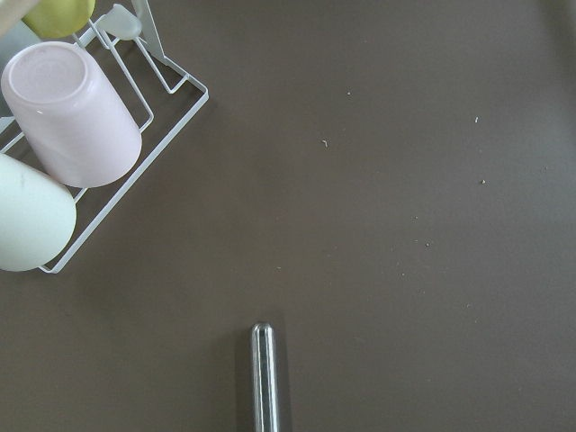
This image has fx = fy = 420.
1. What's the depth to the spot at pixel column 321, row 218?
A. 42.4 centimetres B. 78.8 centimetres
A.
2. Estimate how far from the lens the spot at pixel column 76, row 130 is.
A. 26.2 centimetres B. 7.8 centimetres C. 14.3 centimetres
A.
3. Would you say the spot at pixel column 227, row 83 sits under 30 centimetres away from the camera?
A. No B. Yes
A.
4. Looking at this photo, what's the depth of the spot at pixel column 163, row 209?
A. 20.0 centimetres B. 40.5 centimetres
B.
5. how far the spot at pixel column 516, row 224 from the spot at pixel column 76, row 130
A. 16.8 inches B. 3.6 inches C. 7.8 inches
A.
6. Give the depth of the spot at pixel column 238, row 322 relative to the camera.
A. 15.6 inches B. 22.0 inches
A.
